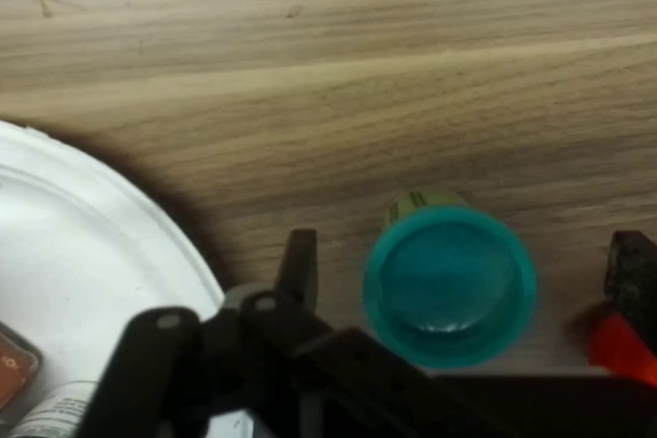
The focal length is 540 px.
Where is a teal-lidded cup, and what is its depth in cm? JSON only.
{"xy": [450, 284], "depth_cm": 16.3}
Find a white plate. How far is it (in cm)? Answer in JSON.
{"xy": [77, 253], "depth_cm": 21.4}
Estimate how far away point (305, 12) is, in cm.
19.3
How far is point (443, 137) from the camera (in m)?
0.203
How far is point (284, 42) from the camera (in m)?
0.196
